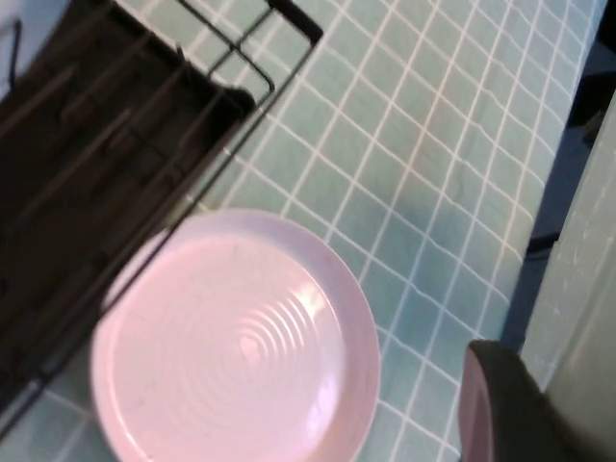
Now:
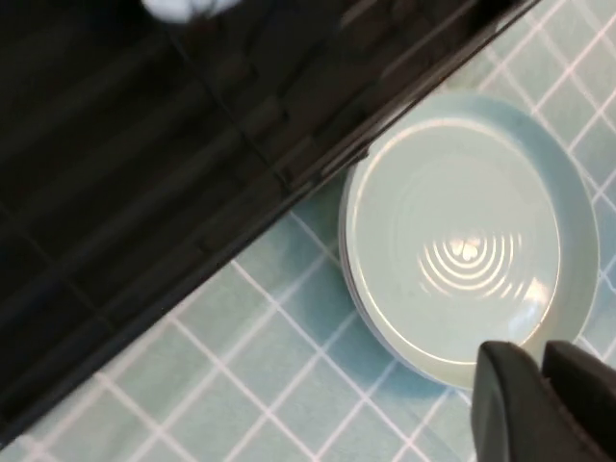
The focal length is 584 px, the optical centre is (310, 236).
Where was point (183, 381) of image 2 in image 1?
out of view
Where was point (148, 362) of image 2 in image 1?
out of view
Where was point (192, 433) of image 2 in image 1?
out of view
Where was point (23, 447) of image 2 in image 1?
out of view
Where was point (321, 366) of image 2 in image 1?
out of view
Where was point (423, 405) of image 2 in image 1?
out of view
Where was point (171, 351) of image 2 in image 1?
out of view
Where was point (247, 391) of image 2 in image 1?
out of view
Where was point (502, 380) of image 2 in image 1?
on the gripper
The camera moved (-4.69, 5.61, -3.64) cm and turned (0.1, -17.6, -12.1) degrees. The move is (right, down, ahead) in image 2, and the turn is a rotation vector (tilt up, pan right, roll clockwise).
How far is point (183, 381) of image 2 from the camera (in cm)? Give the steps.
In image 1: out of view, so can't triangulate
Estimated depth ≈ 35.3 cm
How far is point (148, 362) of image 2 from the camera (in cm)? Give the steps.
In image 1: out of view, so can't triangulate
Estimated depth ≈ 34.9 cm
